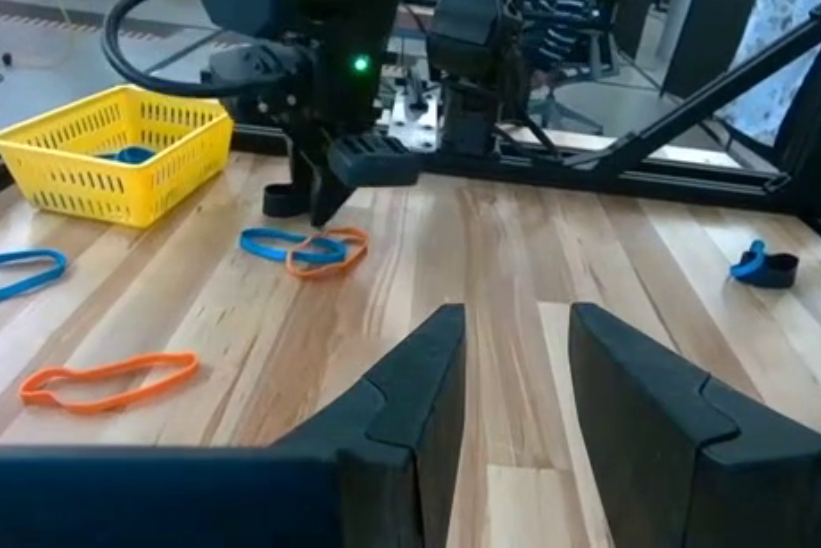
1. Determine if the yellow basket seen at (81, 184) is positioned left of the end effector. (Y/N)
Y
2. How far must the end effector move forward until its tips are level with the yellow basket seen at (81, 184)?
About 11.3in, forward only.
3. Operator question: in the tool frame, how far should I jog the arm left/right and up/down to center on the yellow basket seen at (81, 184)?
It's 11.1in left and 2.0in down.
